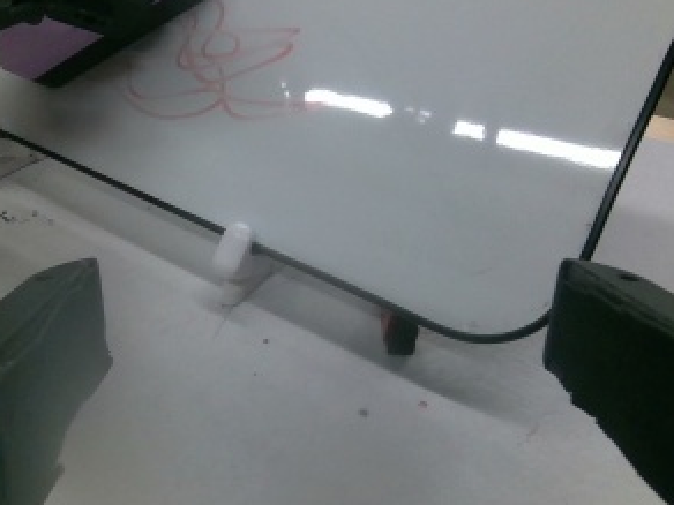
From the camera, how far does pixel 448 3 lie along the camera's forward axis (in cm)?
18.2

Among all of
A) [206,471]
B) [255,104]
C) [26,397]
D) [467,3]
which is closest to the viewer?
[26,397]

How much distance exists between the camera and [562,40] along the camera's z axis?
170 millimetres

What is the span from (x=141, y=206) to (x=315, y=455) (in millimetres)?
158

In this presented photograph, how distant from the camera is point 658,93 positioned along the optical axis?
16.3cm

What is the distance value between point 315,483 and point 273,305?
0.249 ft

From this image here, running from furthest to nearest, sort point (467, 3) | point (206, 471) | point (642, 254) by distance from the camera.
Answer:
point (642, 254), point (467, 3), point (206, 471)

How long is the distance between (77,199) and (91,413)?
0.133 m

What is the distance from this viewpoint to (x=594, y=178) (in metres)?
0.165

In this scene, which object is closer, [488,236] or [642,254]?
[488,236]

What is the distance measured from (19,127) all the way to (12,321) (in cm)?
23.0

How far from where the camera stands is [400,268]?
0.591 feet

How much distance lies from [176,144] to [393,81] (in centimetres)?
9.6

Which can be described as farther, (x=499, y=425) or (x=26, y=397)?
(x=499, y=425)

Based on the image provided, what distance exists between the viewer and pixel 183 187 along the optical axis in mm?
210

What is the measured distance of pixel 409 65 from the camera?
0.606 feet

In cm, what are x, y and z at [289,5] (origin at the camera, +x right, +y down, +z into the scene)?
(-2.0, -10.1, 20.1)

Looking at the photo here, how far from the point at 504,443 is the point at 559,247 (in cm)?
6.8

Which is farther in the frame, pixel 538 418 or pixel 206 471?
pixel 538 418

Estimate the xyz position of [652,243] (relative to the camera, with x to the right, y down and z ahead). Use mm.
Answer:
(157, -5, 272)

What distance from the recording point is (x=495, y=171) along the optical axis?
6.84 inches

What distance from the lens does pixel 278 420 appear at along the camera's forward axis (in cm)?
17.2

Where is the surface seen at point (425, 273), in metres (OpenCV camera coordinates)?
(0.030, 0.007, 0.178)
